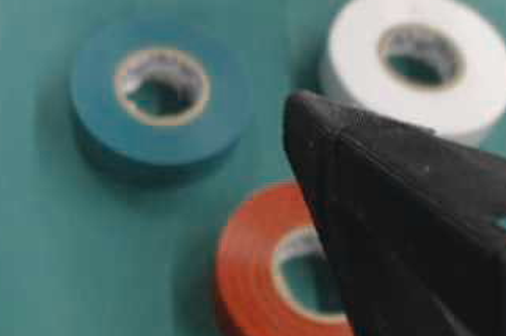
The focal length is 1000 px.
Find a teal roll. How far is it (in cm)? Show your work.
Position in the image: (161, 98)
Edges: (75, 116), (242, 76)
Size in pixels = sqrt((242 - 75)^2 + (116 - 76)^2) = 172 px
Physical size: about 6.8 cm
Distance from the camera = focal length * physical size / size in pixels = 1000 * 6.8 / 172 = 39.5 cm
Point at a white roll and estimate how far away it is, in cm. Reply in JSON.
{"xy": [412, 55], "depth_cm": 42.3}
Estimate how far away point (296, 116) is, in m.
0.167
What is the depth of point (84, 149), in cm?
37.7
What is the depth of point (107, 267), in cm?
35.1
